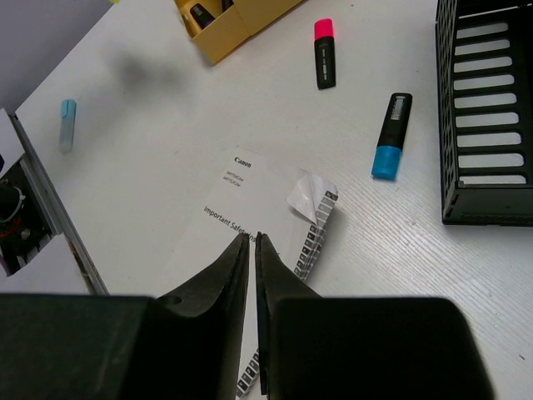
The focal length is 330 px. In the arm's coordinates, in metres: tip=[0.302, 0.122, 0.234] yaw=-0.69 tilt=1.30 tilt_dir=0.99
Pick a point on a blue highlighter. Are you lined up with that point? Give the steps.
Blue highlighter: pixel (391, 136)
Where the gripper would land if lowered straight down: (335, 297)
Offset right in the picture ≈ 0.078 m
Offset up in the picture ≈ 0.167 m
Picture right, in the arm's axes = (cos(yaw), sin(yaw)) = (cos(-0.69), sin(-0.69)) = (0.771, -0.637)
Picture up, in the arm's axes = (-sin(yaw), cos(yaw)) = (0.637, 0.771)
Move = offset right × picture right + offset up × picture up = 0.078 × (0.771, -0.637) + 0.167 × (0.637, 0.771) = (0.167, 0.079) m
Target = tip + move = (0.302, 0.122) + (0.167, 0.079) = (0.469, 0.201) m
Distance to move = √(0.167² + 0.079²) = 0.185 m
Lined up (within 0.02 m)? 0.185 ≥ 0.02, so no
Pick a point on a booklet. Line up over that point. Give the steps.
Booklet: pixel (251, 184)
Where the gripper would land if lowered straight down: (335, 297)
Offset right in the picture ≈ -0.094 m
Offset up in the picture ≈ 0.140 m
Picture right, in the arm's axes = (cos(yaw), sin(yaw)) = (cos(-0.69), sin(-0.69)) = (0.771, -0.637)
Picture up, in the arm's axes = (-sin(yaw), cos(yaw)) = (0.637, 0.771)
Move = offset right × picture right + offset up × picture up = -0.094 × (0.771, -0.637) + 0.140 × (0.637, 0.771) = (0.017, 0.168) m
Target = tip + move = (0.302, 0.122) + (0.017, 0.168) = (0.319, 0.290) m
Distance to move = √(0.017² + 0.168²) = 0.169 m
Lined up already (within 0.02 m)? 0.169 ≥ 0.02, so no
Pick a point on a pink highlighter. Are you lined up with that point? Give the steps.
Pink highlighter: pixel (324, 54)
Where the gripper would land if lowered straight down: (335, 297)
Offset right in the picture ≈ 0.013 m (as if seen from straight overhead; perspective puts the point's pixel left of the landing spot)
Offset up in the picture ≈ 0.308 m
Picture right, in the arm's axes = (cos(yaw), sin(yaw)) = (cos(-0.69), sin(-0.69)) = (0.771, -0.637)
Picture up, in the arm's axes = (-sin(yaw), cos(yaw)) = (0.637, 0.771)
Move = offset right × picture right + offset up × picture up = 0.013 × (0.771, -0.637) + 0.308 × (0.637, 0.771) = (0.206, 0.229) m
Target = tip + move = (0.302, 0.122) + (0.206, 0.229) = (0.508, 0.351) m
Distance to move = √(0.206² + 0.229²) = 0.308 m
Lined up (within 0.02 m)? 0.308 ≥ 0.02, so no
